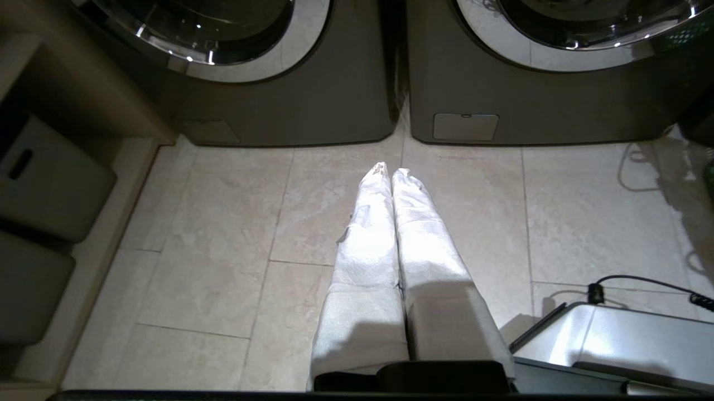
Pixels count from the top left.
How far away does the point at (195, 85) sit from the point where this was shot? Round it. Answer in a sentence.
The point at (195, 85) has a depth from the camera of 95 centimetres.
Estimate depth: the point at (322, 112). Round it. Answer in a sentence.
In camera coordinates, the point at (322, 112) has a depth of 101 centimetres.
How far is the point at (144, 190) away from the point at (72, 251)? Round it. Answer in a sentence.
Going straight from the point at (144, 190) to the point at (72, 251) covers 27 centimetres.
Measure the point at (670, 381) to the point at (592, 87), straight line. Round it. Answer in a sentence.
The distance from the point at (670, 381) to the point at (592, 87) is 59 centimetres.
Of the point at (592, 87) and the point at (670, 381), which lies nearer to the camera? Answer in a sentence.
Of the point at (592, 87) and the point at (670, 381), the lower depth value goes to the point at (670, 381).
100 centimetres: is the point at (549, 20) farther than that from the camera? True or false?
False
